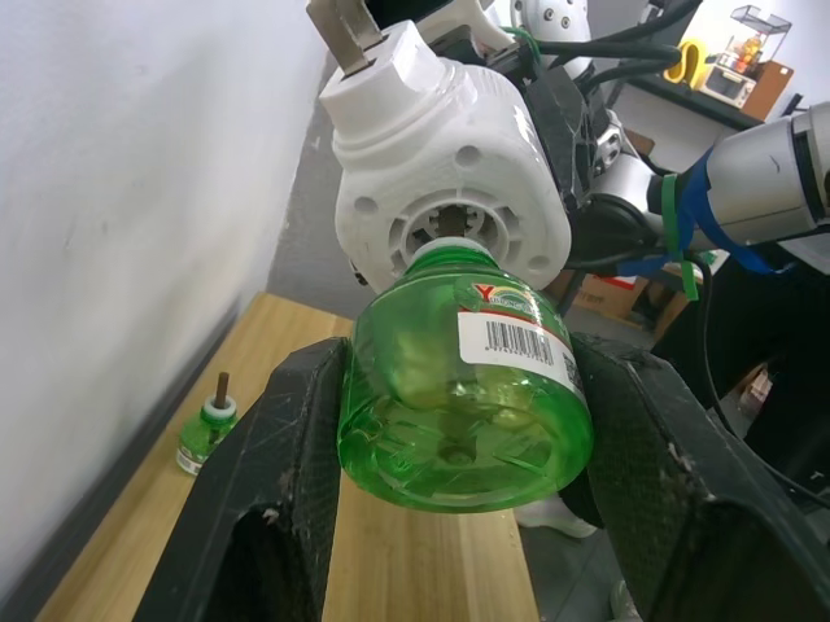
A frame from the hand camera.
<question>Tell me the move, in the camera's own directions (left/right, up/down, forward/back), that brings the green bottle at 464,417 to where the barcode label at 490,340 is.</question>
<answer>Right 4 mm / up 11 mm / forward 2 mm.</answer>
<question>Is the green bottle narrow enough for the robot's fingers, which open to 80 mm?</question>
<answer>Yes.</answer>
